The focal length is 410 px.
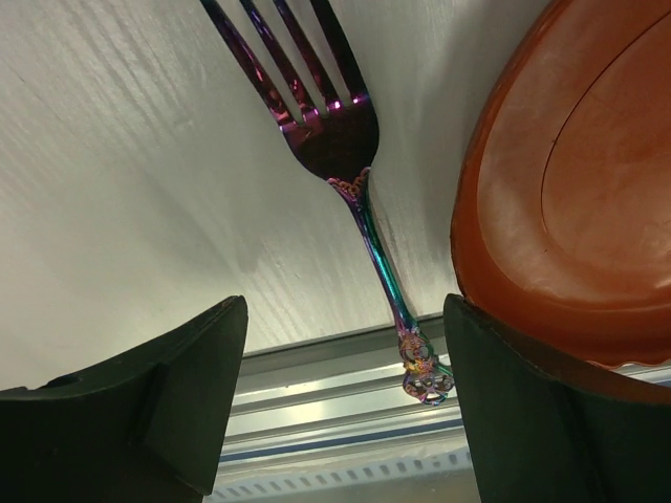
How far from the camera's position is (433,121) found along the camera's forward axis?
0.117 meters

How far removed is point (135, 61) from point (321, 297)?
101mm

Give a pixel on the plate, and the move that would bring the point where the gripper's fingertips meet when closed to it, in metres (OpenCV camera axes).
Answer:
[566,178], offset (0.071, -0.042, -0.020)

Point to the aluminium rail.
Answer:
[315, 388]

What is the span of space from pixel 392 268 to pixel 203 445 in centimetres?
8.6

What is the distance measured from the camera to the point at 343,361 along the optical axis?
0.635 feet

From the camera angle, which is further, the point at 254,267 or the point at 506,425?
the point at 254,267

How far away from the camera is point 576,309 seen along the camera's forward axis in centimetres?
16.5

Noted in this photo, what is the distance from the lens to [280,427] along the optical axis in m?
0.228

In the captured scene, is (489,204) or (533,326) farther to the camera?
(533,326)

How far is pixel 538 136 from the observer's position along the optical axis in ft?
0.388

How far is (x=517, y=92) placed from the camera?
0.358 feet

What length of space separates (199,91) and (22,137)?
5.4 cm

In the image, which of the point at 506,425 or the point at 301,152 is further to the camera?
the point at 301,152

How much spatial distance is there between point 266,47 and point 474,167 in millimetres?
67

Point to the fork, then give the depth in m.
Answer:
[346, 157], 0.122 m

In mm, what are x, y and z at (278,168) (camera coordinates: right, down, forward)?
(-19, -26, 125)

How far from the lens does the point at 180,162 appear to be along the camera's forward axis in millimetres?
122

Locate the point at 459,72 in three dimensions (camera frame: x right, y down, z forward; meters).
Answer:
(0.031, -0.048, 0.108)

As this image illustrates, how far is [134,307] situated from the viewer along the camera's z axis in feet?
0.541
